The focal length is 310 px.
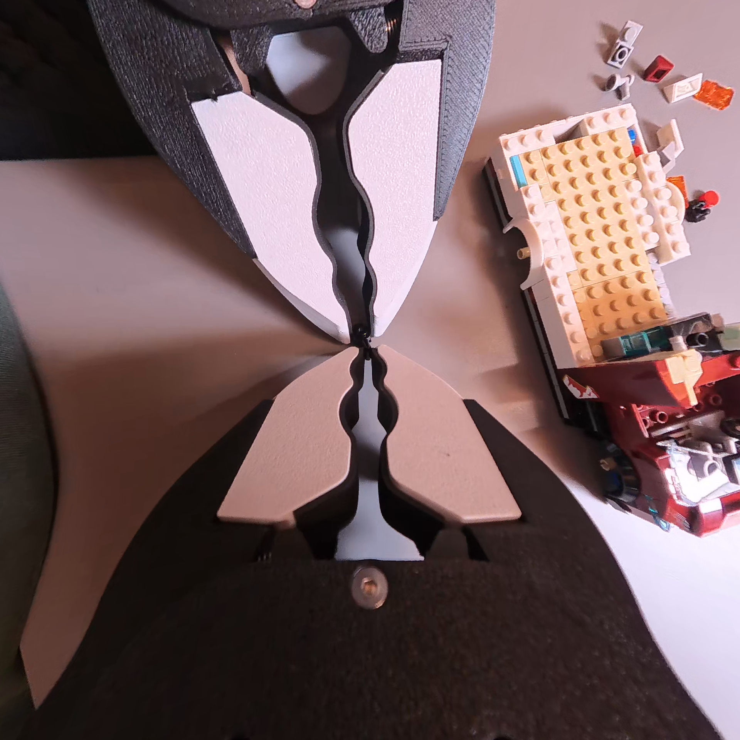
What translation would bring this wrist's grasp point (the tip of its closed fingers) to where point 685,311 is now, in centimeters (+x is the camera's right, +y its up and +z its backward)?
(16.0, 2.1, -1.3)

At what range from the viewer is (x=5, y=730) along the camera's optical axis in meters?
0.133

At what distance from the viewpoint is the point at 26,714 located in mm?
139

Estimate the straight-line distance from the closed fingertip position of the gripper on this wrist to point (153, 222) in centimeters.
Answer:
11.9

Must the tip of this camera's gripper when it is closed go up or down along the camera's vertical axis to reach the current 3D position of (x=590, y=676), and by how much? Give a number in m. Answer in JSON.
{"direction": "down", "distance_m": 0.049}

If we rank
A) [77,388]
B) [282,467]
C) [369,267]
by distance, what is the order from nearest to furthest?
[282,467], [369,267], [77,388]

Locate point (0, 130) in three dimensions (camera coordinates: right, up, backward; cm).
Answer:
(-15.8, 10.3, -13.3)

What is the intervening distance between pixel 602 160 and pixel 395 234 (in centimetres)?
10.9

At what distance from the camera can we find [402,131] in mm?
89

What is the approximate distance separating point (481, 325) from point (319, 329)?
7.9 centimetres

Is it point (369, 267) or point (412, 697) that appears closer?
point (412, 697)

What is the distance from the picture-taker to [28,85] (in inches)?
5.04

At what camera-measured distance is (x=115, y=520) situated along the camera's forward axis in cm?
14.0

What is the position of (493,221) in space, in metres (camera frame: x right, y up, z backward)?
(0.062, 0.074, -0.155)

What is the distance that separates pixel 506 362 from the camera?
5.99 inches

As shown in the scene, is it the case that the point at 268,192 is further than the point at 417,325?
No

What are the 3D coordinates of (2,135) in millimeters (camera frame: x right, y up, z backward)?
(-159, 102, -134)

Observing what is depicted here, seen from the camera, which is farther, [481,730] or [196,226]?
[196,226]

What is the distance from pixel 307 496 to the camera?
0.221 ft

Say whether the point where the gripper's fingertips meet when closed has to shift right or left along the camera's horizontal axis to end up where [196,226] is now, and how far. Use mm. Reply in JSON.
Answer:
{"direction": "left", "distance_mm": 82}

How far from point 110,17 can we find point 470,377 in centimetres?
15.6

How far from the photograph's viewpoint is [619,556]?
0.491 ft

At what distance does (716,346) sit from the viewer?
0.115 metres

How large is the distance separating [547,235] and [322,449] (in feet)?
0.421

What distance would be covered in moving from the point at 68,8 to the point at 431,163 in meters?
0.173

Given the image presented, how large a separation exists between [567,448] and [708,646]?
0.379ft

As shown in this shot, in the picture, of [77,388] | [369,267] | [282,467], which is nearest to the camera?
[282,467]
